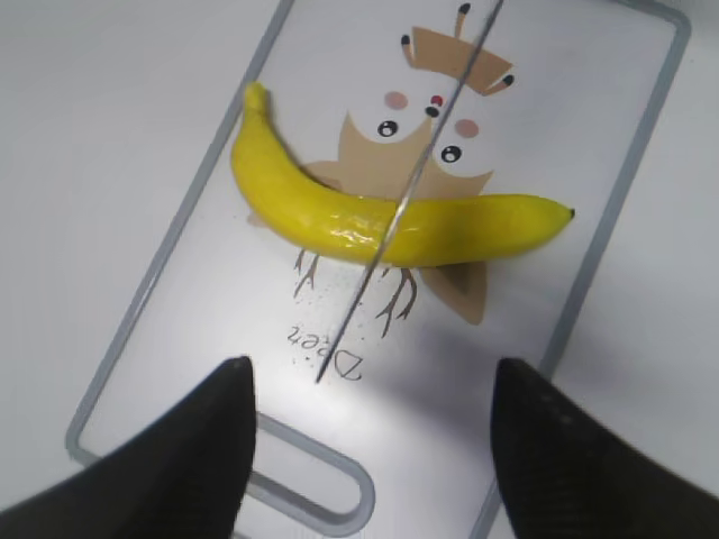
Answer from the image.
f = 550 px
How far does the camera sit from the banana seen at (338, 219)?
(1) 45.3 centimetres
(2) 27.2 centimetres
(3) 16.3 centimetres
2
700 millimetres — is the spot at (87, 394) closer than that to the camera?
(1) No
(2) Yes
2
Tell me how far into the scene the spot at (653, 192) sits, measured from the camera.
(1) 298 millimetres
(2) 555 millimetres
1
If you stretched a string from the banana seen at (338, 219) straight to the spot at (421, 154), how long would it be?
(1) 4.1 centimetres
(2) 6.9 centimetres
2
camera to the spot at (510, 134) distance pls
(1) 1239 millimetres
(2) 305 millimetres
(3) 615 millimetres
2
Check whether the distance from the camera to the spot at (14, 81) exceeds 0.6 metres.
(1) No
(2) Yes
1
